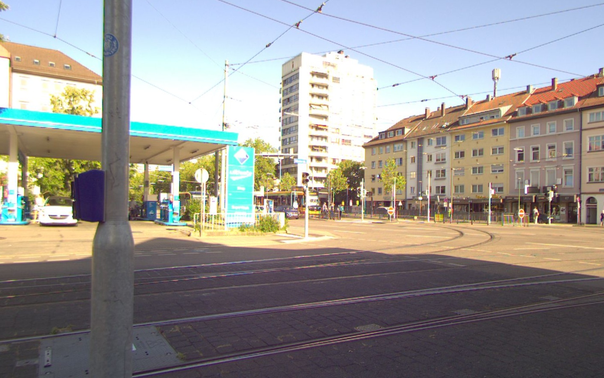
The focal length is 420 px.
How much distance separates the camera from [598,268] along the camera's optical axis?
9.53 metres

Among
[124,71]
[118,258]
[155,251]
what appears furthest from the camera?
[155,251]

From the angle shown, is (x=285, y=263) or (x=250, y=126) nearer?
(x=285, y=263)

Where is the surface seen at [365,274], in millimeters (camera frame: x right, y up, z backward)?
(1206, -1576, -8088)

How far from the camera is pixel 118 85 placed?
1697 mm

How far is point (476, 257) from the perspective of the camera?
1105cm

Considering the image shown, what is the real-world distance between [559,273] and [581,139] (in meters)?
56.2

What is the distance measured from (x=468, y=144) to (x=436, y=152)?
23.1 ft

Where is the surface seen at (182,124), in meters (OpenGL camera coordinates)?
(-6.43, 3.29, -22.69)

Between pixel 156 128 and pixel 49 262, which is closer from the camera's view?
pixel 49 262

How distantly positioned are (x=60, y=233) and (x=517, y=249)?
16410 millimetres

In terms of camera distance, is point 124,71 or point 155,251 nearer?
point 124,71

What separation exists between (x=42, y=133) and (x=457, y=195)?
63055mm

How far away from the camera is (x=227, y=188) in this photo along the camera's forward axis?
19.7m

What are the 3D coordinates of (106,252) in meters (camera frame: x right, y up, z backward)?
(-5.59, -1.72, -11.97)

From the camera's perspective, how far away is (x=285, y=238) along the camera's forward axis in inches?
679

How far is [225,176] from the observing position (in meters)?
19.6

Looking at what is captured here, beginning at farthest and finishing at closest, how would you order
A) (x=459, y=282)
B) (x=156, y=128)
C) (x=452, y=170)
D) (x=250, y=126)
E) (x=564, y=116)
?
1. (x=452, y=170)
2. (x=564, y=116)
3. (x=250, y=126)
4. (x=156, y=128)
5. (x=459, y=282)

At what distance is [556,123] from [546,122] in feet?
5.32

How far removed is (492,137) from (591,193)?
16325mm

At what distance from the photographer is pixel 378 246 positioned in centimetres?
1356

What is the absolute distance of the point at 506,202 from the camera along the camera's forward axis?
209 feet

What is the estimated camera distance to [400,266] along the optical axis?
9.24 meters
